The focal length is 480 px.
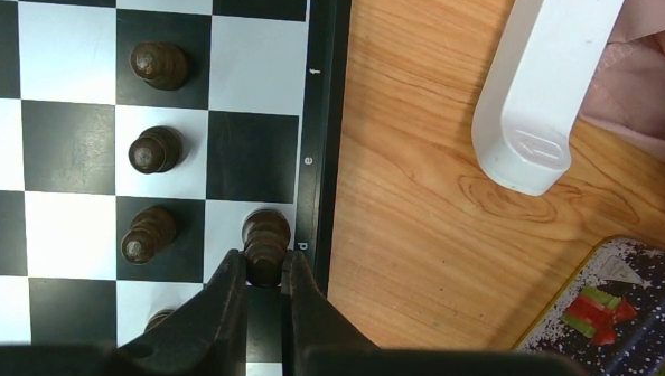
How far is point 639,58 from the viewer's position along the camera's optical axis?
192mm

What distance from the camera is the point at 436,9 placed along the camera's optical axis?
0.187 metres

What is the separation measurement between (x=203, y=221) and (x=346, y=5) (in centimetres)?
9.0

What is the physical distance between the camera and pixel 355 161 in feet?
0.631

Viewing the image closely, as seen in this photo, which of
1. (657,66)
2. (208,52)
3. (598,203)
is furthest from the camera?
(598,203)

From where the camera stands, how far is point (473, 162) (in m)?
0.200

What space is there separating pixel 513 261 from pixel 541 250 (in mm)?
13

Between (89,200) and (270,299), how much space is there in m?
0.074

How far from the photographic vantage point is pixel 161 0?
15.6cm

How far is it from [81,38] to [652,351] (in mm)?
216

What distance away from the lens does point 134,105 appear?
6.28 inches

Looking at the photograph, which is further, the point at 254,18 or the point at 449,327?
the point at 449,327

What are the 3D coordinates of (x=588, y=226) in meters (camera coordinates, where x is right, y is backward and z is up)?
(0.108, -0.213, -0.017)

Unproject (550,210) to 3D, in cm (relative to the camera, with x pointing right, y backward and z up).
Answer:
(9.0, -20.9, -1.0)

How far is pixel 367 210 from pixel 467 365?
0.535ft

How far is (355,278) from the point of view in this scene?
201 millimetres

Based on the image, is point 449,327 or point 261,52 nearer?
point 261,52

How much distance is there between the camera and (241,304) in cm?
11.5

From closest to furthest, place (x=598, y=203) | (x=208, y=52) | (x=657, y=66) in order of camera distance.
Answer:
(x=208, y=52) → (x=657, y=66) → (x=598, y=203)

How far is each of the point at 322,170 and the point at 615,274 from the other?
12.3 centimetres

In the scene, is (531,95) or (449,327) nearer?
(531,95)

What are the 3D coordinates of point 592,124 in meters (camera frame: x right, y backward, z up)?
(0.105, -0.206, 0.026)

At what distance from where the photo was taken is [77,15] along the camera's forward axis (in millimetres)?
152
